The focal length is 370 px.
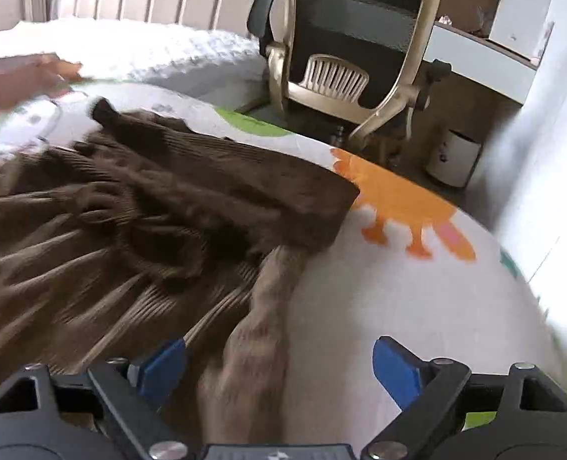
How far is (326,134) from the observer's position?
3.687ft

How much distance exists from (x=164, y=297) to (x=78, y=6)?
2.098 metres

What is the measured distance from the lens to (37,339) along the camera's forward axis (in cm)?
17.9

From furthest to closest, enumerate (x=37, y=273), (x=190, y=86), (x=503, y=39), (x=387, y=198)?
(x=503, y=39) → (x=190, y=86) → (x=387, y=198) → (x=37, y=273)

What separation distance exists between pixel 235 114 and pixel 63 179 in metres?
0.267

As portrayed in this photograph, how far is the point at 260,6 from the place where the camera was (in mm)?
954

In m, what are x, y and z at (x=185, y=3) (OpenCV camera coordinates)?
(-0.415, -0.988, 1.350)

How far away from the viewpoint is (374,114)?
0.993m

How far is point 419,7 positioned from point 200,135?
0.831m

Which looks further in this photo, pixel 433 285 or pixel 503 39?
pixel 503 39

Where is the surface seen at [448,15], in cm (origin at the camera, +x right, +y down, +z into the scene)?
(78.9, -105.2, 144.4)

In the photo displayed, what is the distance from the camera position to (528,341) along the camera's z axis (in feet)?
0.907

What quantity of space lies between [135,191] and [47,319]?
0.417ft

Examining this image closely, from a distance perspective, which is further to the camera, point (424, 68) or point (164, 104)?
point (424, 68)

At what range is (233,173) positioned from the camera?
309 millimetres

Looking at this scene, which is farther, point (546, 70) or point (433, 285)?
point (546, 70)

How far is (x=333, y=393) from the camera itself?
0.208 metres

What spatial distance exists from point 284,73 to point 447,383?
1.094 meters

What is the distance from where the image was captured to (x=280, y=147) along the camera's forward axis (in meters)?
0.443

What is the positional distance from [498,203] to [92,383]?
4.568ft

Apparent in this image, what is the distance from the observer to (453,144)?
157.8 centimetres

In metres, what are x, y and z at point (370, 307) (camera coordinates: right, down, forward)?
(0.067, 0.059, 0.275)

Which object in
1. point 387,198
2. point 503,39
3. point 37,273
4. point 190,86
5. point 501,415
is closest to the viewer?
point 501,415
